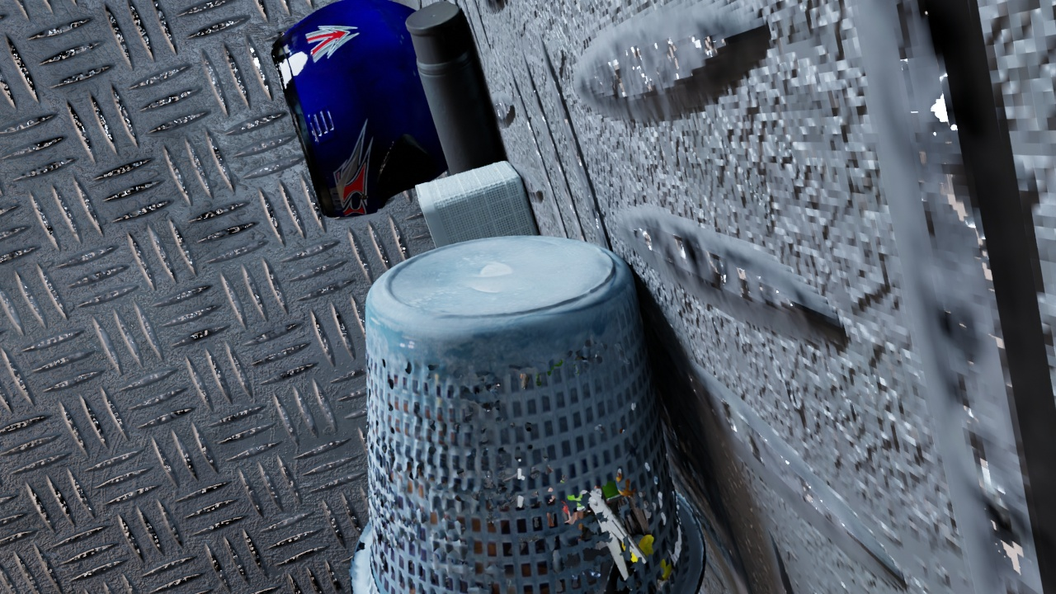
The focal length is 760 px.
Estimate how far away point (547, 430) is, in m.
0.93
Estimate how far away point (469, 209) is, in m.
0.80
